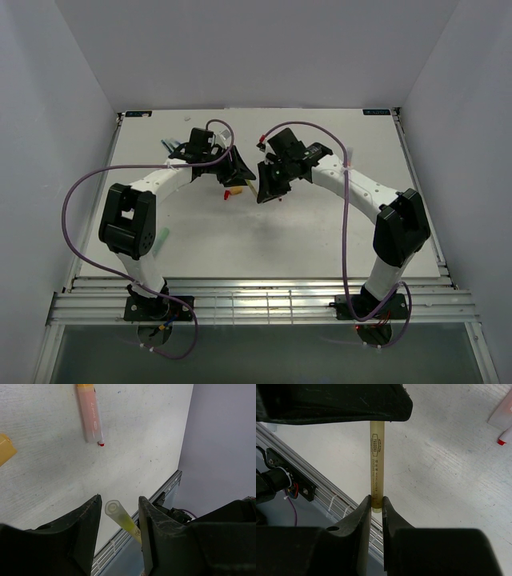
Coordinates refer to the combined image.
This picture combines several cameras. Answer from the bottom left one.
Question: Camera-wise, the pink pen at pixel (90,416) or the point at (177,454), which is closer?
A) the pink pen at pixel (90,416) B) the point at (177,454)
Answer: A

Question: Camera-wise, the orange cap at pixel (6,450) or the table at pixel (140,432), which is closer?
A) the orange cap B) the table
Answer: A

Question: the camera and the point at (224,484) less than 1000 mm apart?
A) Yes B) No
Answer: A

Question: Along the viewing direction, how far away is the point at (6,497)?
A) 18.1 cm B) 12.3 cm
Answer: A

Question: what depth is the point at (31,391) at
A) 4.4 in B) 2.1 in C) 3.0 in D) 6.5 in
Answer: D

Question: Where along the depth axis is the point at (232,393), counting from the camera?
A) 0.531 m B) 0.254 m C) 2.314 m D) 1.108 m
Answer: A

